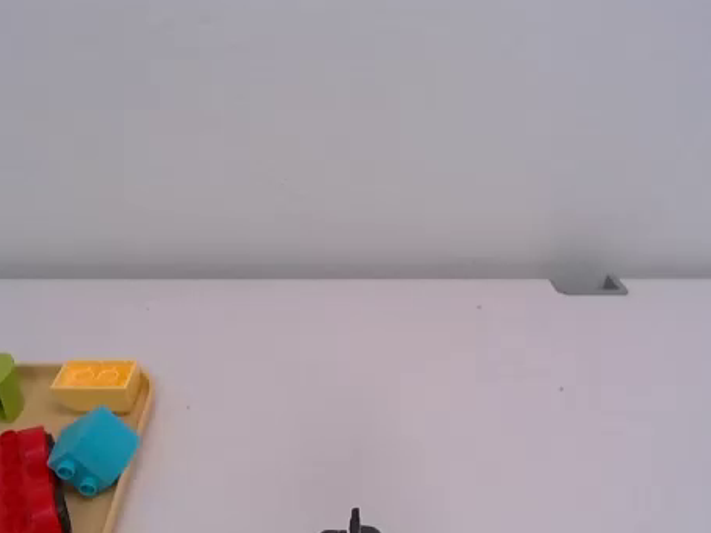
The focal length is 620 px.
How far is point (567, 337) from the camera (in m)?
0.490
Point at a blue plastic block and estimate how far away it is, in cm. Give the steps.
Pixel: (93, 452)
Endpoints: (66, 481), (120, 418)
Size in the image = sqrt((120 - 66)^2 + (481 - 418)^2) = 83 px
True size ≈ 4.4 cm
Distance from the camera = focal length * true size / size in the image = 620 * 4.4 / 83 = 32.9 cm
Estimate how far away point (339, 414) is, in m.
0.408
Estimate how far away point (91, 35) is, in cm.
47.7
